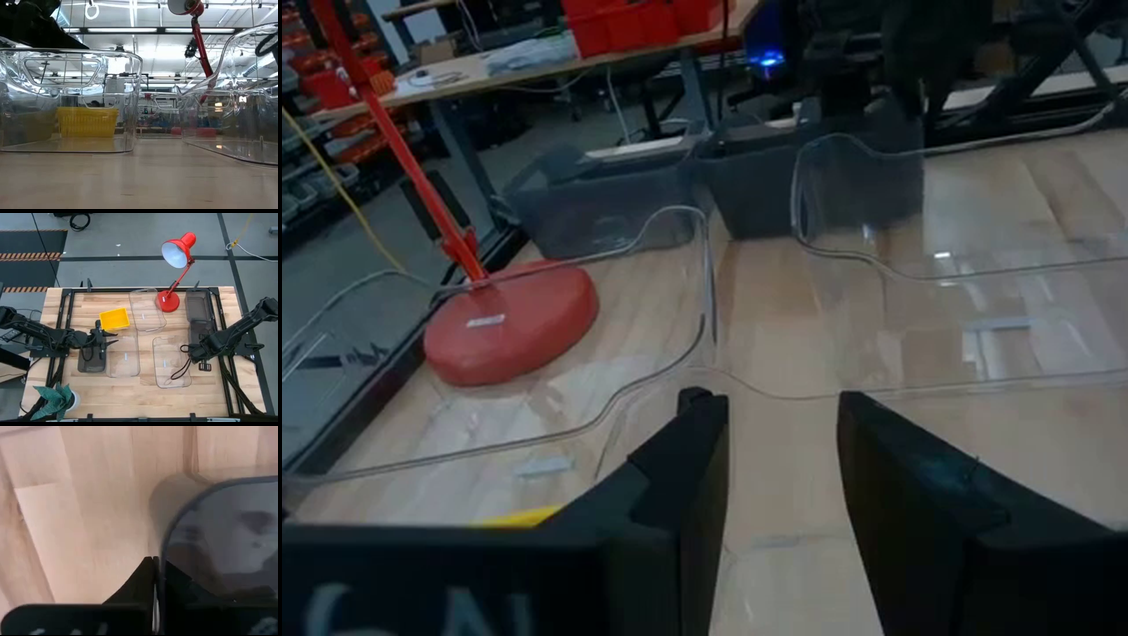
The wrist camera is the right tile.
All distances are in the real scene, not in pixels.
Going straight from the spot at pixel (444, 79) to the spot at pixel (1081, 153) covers 236 cm.
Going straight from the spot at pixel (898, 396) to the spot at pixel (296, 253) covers 400 cm.
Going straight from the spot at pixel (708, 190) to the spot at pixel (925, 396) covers 27 cm.
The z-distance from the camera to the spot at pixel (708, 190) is 51 cm.
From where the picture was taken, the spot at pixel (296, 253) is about 344 cm away.
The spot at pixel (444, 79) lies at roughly 228 cm from the camera.
